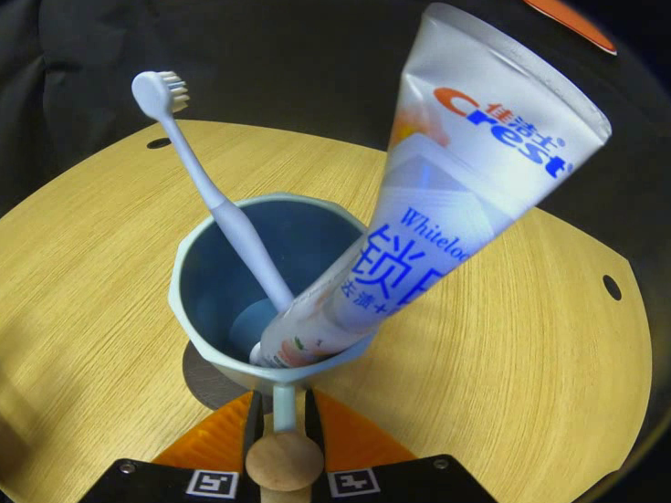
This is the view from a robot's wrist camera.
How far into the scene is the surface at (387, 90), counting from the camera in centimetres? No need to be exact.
36

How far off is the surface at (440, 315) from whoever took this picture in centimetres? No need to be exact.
21

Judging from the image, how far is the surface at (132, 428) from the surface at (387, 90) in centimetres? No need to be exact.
50

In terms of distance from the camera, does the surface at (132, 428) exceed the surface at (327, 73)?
No

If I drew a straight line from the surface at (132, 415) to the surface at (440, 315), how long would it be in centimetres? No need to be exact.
23

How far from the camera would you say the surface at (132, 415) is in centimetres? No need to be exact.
12

